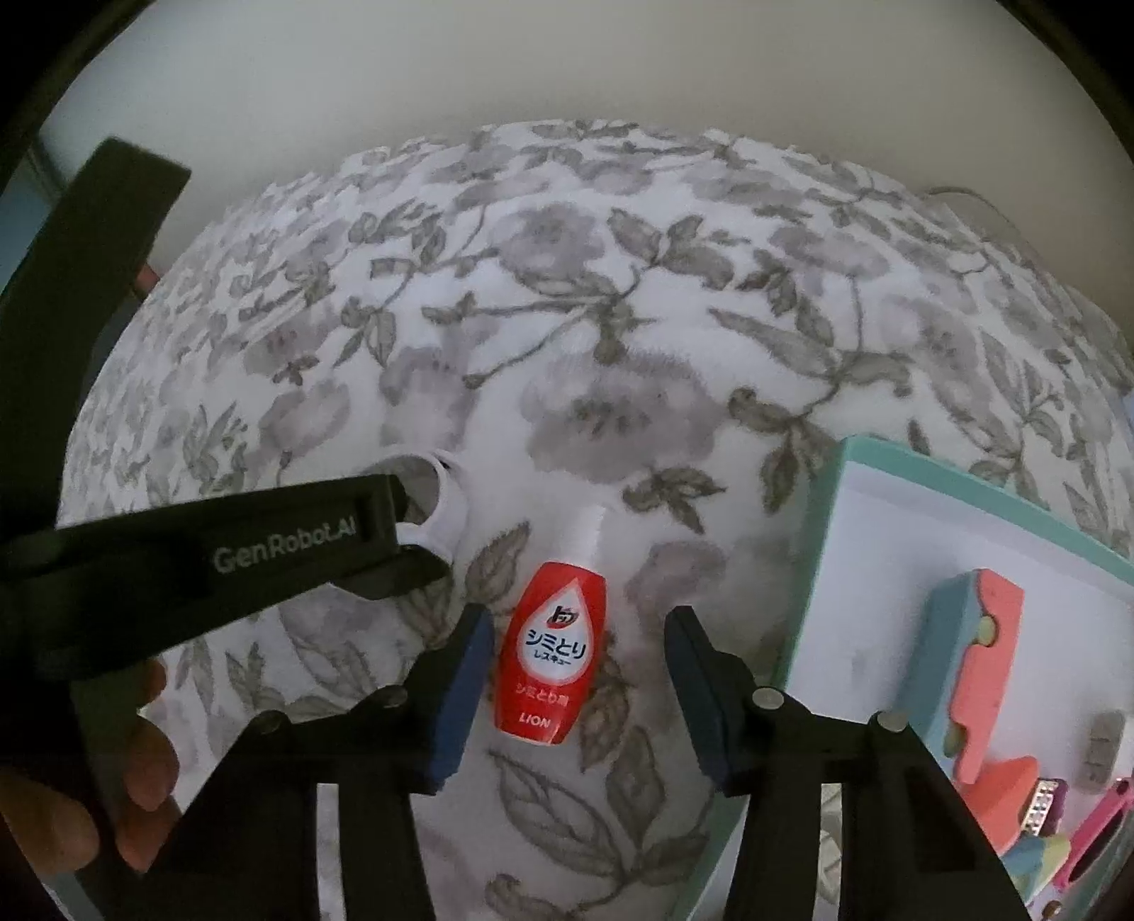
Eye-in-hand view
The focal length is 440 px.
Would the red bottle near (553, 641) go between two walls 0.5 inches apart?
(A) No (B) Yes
A
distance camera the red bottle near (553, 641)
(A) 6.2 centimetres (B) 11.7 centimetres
B
